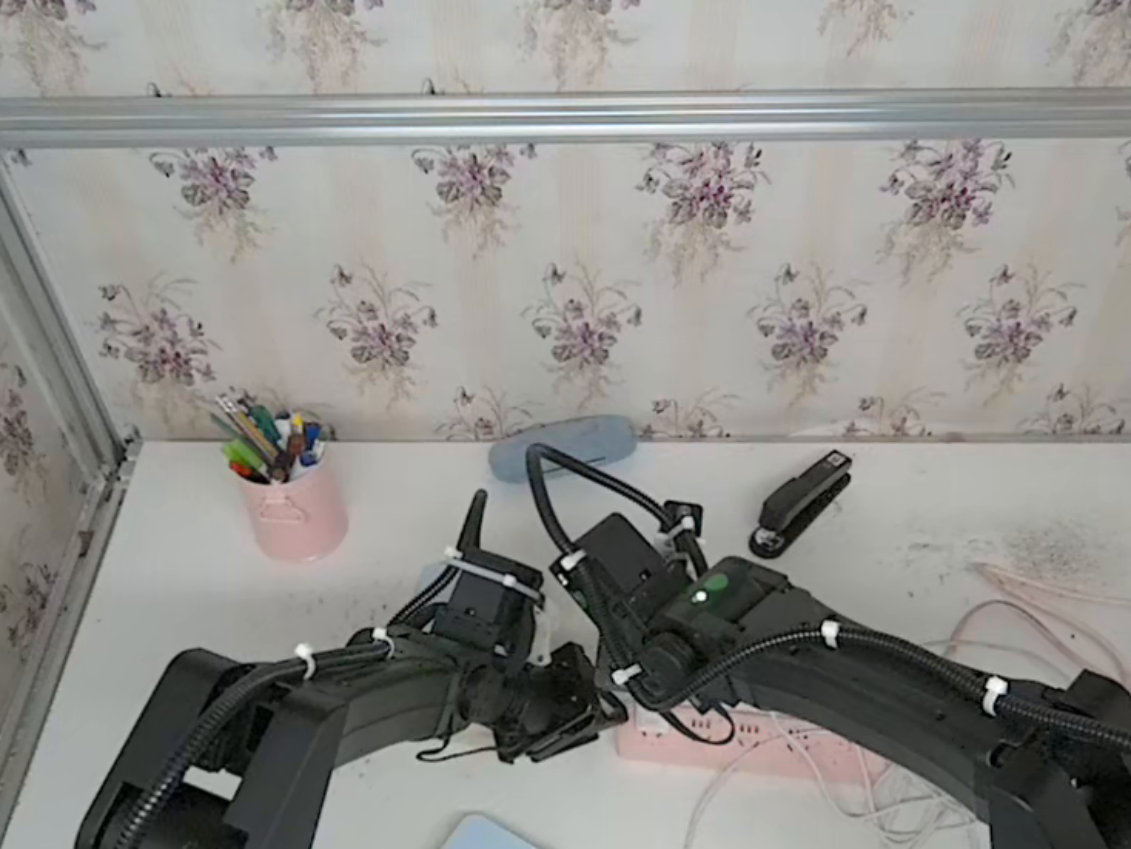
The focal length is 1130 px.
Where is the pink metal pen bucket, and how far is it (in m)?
(304, 516), 1.052 m
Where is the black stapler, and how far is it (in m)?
(805, 496), 1.124 m
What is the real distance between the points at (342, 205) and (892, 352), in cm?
57.5
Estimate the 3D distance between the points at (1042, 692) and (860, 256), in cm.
65.8
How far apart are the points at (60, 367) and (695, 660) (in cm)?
80.3
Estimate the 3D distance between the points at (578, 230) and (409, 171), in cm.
16.7
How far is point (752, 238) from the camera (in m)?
1.082
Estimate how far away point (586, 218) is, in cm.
107.0
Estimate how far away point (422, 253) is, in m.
1.082
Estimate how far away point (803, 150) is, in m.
1.031
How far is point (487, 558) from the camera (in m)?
0.817
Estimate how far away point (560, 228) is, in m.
1.076
